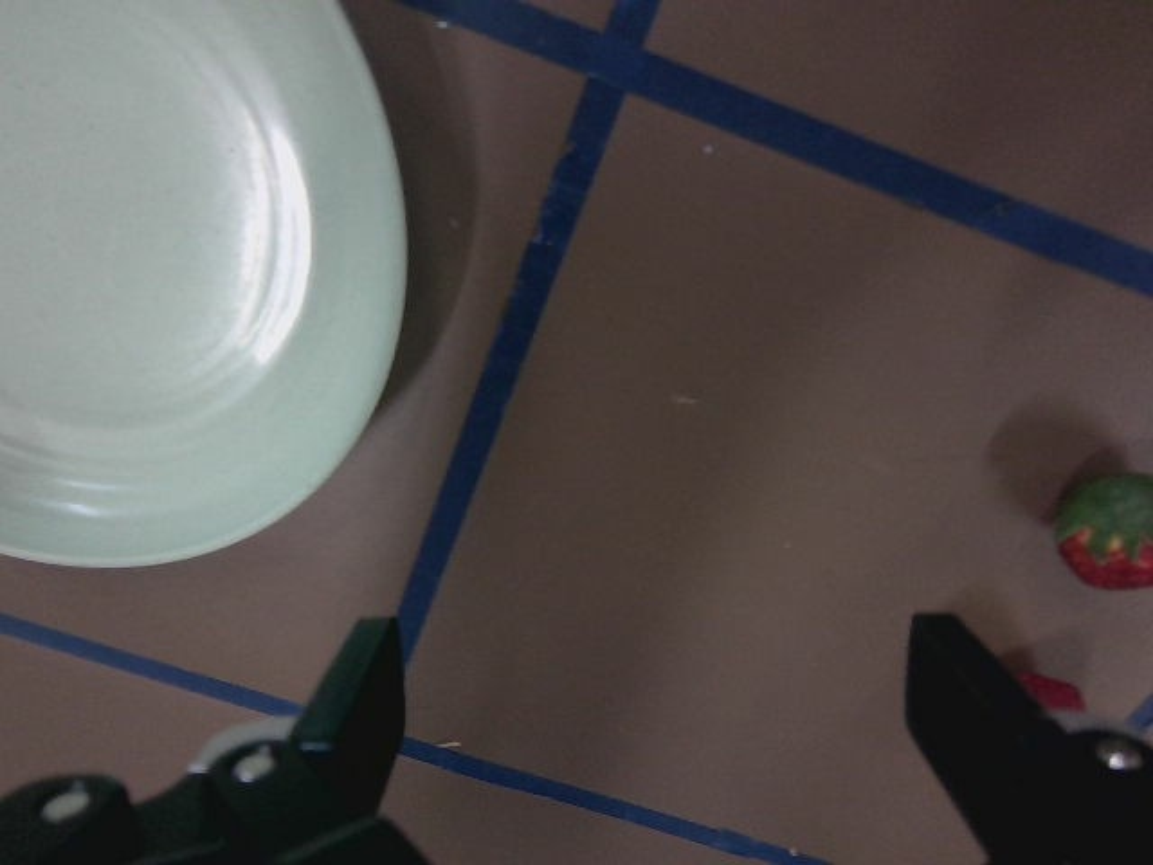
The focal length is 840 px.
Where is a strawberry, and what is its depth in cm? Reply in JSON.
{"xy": [1107, 514], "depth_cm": 22.1}
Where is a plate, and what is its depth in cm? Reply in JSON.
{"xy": [202, 217], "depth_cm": 20.9}
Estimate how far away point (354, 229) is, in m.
0.199
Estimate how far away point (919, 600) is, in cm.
25.7
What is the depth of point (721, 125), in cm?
19.6
